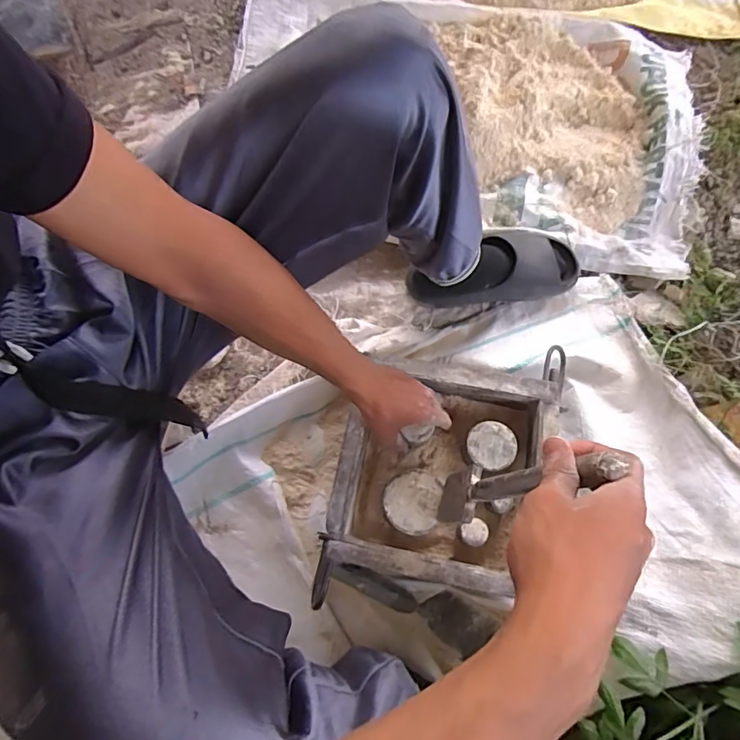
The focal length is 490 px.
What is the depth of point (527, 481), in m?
0.396
